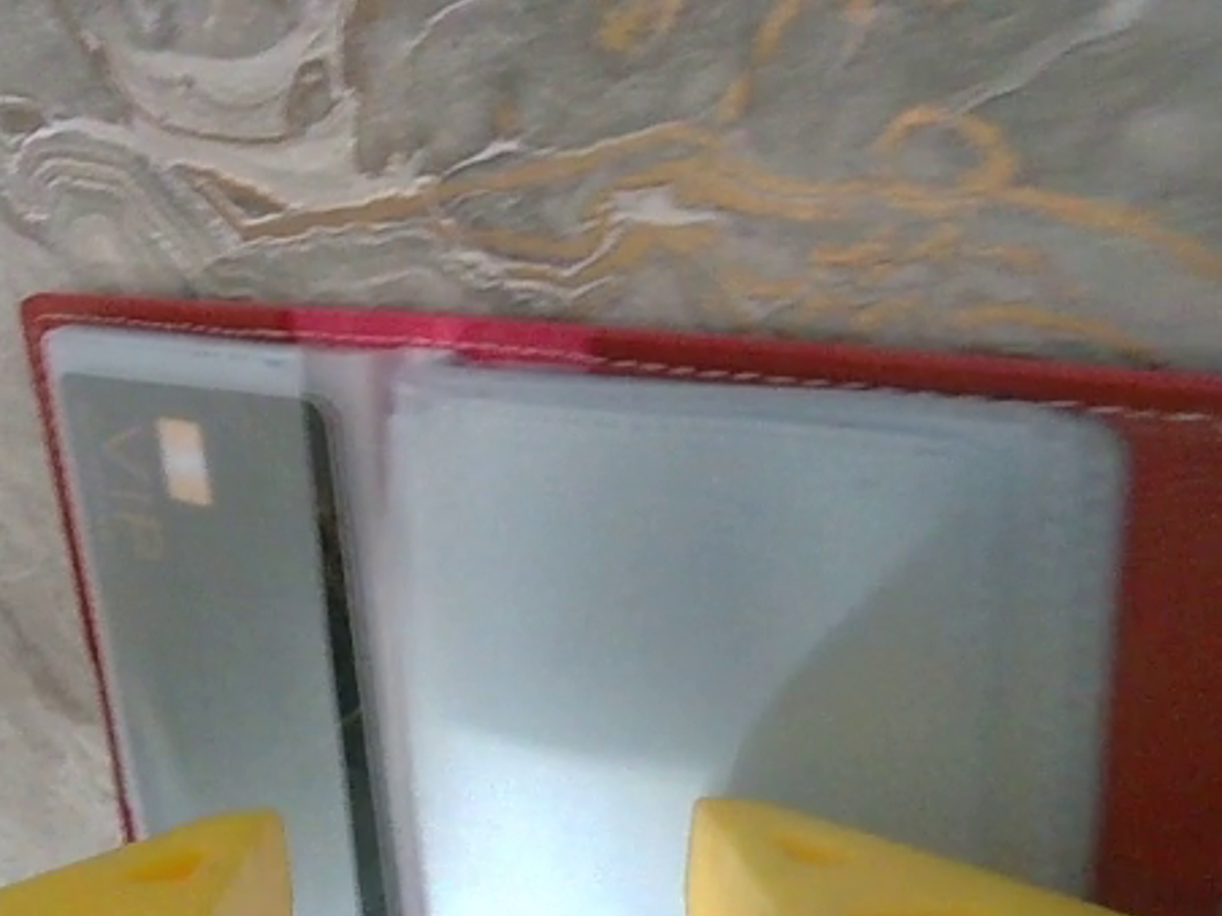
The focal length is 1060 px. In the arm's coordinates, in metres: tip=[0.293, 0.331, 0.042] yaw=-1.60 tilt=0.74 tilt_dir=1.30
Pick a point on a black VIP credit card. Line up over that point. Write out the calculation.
Black VIP credit card: pixel (207, 513)
Where the gripper would land: (609, 765)
Error right in the picture ≈ -0.059 m
Error up in the picture ≈ 0.015 m
Picture right, in the arm's axes = (cos(yaw), sin(yaw)) = (cos(-1.60), sin(-1.60)) = (-0.029, -1.000)
Picture up, in the arm's axes = (-sin(yaw), cos(yaw)) = (1.000, -0.029)
Move = error right × picture right + error up × picture up = -0.059 × (-0.029, -1.000) + 0.015 × (1.000, -0.029) = (0.017, 0.059) m
Goal = tip + move = (0.293, 0.331) + (0.017, 0.059) = (0.310, 0.390) m
Length of the move = √(0.017² + 0.059²) = 0.061 m
Lined up before moving (within 0.02 m)? 0.061 ≥ 0.02, so no
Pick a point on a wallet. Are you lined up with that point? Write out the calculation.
Wallet: pixel (470, 594)
Where the gripper would land: (609, 765)
Error right in the picture ≈ -0.016 m
Error up in the picture ≈ 0.015 m
Picture right, in the arm's axes = (cos(yaw), sin(yaw)) = (cos(-1.60), sin(-1.60)) = (-0.029, -1.000)
Picture up, in the arm's axes = (-sin(yaw), cos(yaw)) = (1.000, -0.029)
Move = error right × picture right + error up × picture up = -0.016 × (-0.029, -1.000) + 0.015 × (1.000, -0.029) = (0.015, 0.016) m
Goal = tip + move = (0.293, 0.331) + (0.015, 0.016) = (0.308, 0.347) m
Length of the move = √(0.015² + 0.016²) = 0.022 m
Lined up (within 0.02 m)? 0.022 ≥ 0.02, so no
